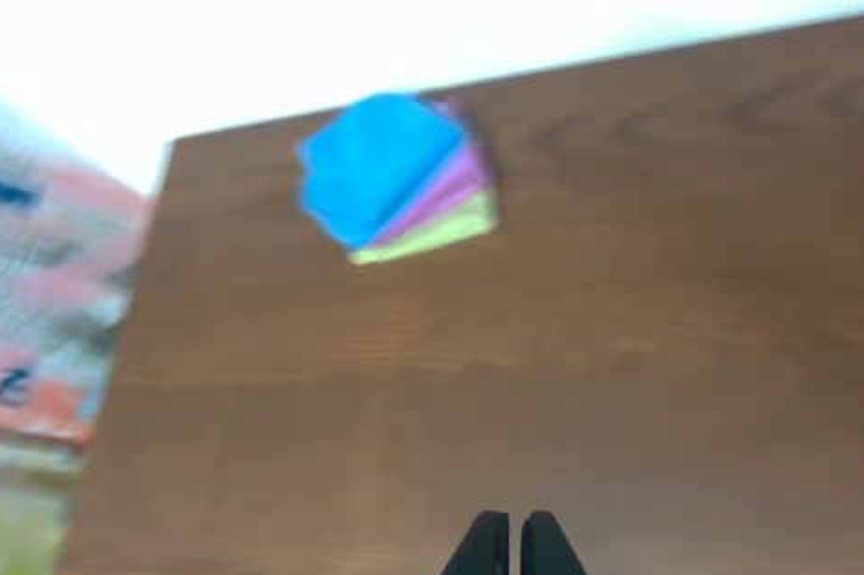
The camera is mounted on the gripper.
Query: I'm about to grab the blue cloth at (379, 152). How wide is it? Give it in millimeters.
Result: 161
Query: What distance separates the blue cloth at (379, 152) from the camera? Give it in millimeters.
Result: 590
